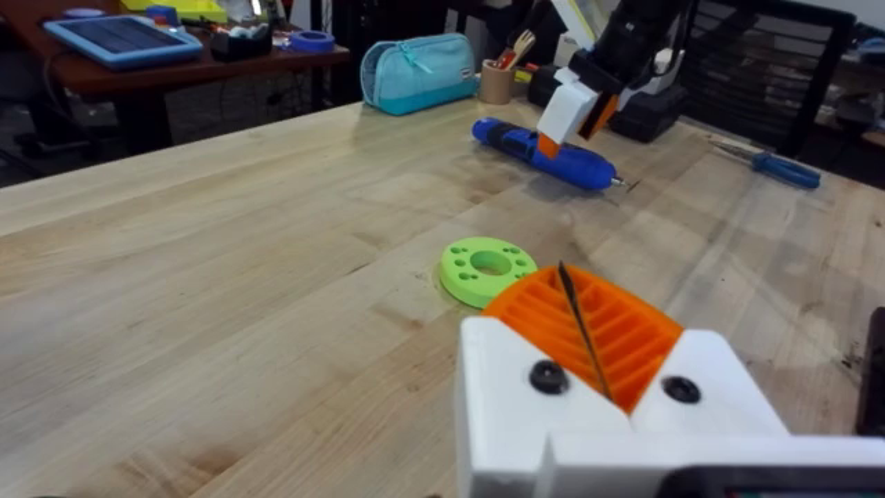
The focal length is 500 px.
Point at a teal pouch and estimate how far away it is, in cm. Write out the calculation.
Position in the image: (414, 69)
Edges: (411, 39), (424, 108)
Apparent size = √((424 - 411)² + (108 - 39)²) = 70 px
True size ≈ 9.9 cm
Depth = focal length × true size / apparent size = 500 × 9.9 / 70 = 70.7 cm
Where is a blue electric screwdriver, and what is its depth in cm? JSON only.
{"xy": [578, 168], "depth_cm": 60.7}
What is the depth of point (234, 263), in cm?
42.8
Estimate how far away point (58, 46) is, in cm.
104.6
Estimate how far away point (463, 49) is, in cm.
80.3
